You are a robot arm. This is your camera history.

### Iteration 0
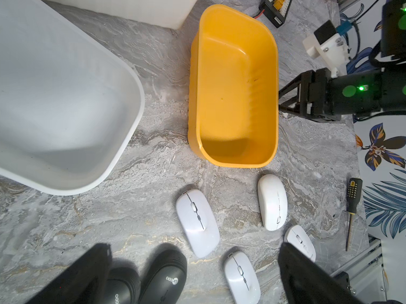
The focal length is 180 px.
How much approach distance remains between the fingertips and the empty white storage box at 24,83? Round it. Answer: Roughly 18 centimeters.
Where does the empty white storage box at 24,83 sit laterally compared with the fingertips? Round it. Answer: 22 centimeters to the left.

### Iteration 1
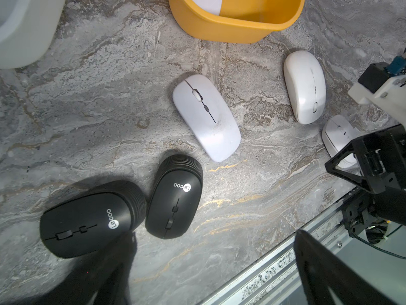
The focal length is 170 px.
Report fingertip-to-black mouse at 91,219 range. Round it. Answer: Roughly 14 centimeters.

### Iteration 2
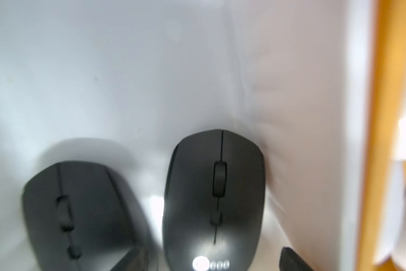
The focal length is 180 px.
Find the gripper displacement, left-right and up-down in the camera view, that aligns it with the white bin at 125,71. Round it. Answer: 5 centimeters to the left / 8 centimeters up.
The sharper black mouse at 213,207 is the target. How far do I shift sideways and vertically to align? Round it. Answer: 0 centimeters to the right / 2 centimeters up.
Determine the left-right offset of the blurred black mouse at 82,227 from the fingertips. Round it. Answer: 7 centimeters to the left.

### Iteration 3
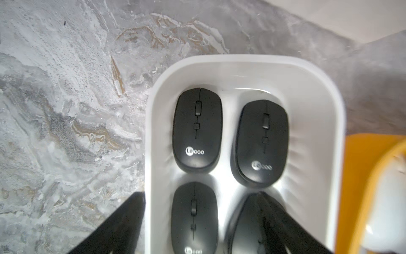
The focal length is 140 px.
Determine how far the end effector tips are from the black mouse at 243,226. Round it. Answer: Roughly 11 centimeters.
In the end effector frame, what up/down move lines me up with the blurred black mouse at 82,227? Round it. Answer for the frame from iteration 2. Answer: 1 centimeter up.
